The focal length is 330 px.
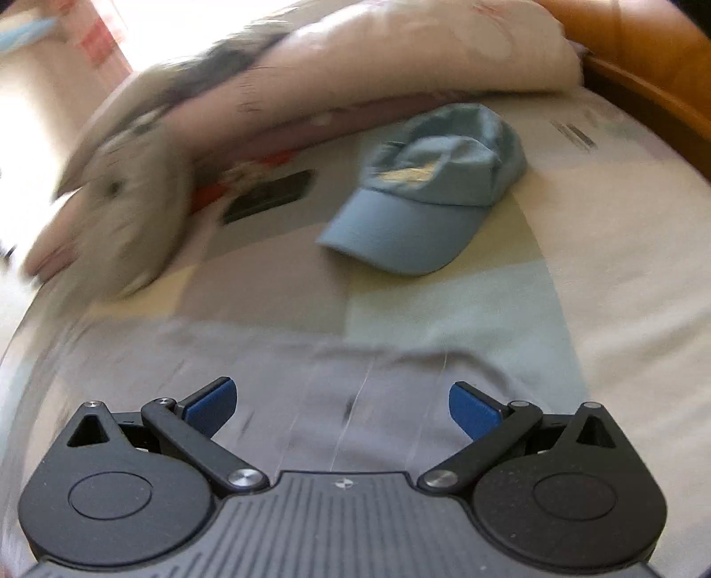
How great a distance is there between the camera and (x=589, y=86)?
0.39 m

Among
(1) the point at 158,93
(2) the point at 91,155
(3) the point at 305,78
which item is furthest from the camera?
(2) the point at 91,155

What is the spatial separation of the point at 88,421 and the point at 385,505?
0.260ft

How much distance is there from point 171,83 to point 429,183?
1.933 feet

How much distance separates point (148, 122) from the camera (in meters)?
0.45

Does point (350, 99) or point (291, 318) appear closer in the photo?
point (291, 318)

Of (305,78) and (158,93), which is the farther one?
(158,93)

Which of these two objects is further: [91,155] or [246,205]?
[91,155]

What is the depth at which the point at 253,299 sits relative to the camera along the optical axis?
1.056 ft

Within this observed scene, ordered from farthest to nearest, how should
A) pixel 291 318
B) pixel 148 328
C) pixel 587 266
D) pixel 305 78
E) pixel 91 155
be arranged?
1. pixel 91 155
2. pixel 305 78
3. pixel 148 328
4. pixel 291 318
5. pixel 587 266

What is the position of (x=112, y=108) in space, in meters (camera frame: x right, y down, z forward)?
(-0.576, -0.485, 0.555)

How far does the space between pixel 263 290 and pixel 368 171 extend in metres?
0.17

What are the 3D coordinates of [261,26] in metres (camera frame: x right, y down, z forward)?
(-0.168, -0.549, 0.463)

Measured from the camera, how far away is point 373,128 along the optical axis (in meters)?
0.50

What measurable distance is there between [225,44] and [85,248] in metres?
0.47

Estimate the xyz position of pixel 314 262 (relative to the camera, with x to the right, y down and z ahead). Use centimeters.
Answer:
(-3.1, -4.2, 32.2)

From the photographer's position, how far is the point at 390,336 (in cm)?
23.8

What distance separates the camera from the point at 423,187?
277 millimetres

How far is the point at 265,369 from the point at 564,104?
56.0cm

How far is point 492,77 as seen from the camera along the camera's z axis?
0.39 meters

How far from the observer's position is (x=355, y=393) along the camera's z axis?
0.717ft

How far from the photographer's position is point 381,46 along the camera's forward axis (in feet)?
1.30

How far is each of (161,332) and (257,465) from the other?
0.23 m
